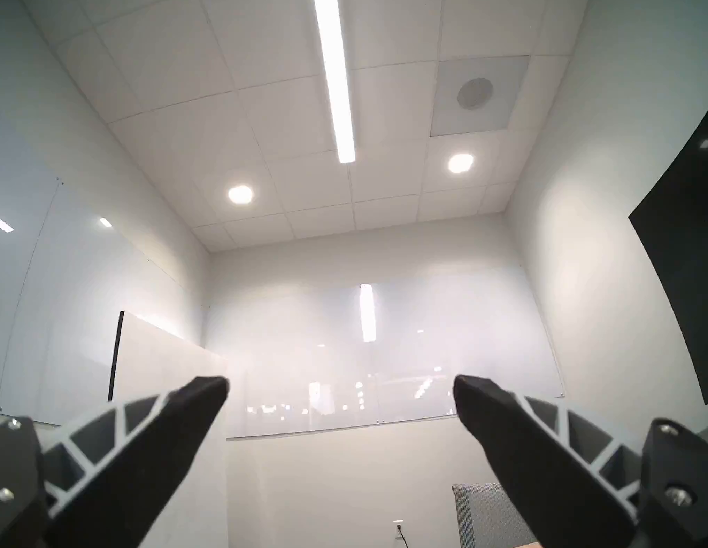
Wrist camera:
From the camera, how far is the spot at pixel column 147, row 9? Measure in cm. Format: JSON
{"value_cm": 147}
Could you estimate how much farther the spot at pixel column 239, row 517 is from the camera than the spot at pixel column 486, row 14? Measure in cm. Format: JSON
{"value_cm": 59}
Camera distance of the spot at pixel column 500, row 78? Measure in cm. Format: JSON
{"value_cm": 211}
From the spot at pixel column 239, row 517, how far is the spot at pixel column 376, row 54? Measure in cm. Format: JSON
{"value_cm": 333}
